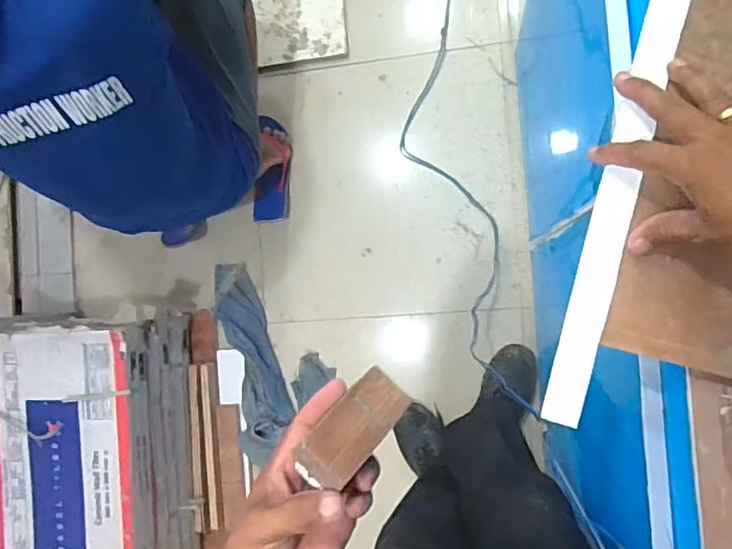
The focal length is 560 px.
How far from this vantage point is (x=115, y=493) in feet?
3.506

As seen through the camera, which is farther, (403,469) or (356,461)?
(403,469)

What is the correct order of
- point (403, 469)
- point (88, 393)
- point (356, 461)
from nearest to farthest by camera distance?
point (356, 461) → point (88, 393) → point (403, 469)

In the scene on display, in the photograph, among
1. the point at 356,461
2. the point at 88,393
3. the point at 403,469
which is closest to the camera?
the point at 356,461

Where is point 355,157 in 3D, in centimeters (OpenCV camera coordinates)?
(-2.4, -27.8, 132.1)

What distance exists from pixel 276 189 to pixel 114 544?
2.649ft

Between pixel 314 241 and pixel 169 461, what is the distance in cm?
59.0

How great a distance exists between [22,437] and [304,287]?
25.64 inches

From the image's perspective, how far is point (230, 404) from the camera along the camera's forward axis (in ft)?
4.328

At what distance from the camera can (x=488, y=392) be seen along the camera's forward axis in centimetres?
117.7

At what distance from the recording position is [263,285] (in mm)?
1363

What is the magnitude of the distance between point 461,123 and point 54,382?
1.003 meters

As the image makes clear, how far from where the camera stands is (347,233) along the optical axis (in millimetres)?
1332

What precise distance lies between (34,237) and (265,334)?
0.632 metres

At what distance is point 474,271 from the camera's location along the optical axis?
1.268 metres

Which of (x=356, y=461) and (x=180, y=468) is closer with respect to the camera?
(x=356, y=461)

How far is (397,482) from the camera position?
1.246 meters

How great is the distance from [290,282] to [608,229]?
0.986 meters

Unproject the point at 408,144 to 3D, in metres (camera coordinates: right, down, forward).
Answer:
(0.098, -0.301, 1.293)

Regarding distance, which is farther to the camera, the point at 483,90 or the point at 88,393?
the point at 483,90

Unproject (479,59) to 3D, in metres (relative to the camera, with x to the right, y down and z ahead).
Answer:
(0.257, -0.489, 1.270)

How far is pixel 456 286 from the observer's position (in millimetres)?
1274

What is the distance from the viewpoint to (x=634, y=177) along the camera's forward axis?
1.455 feet
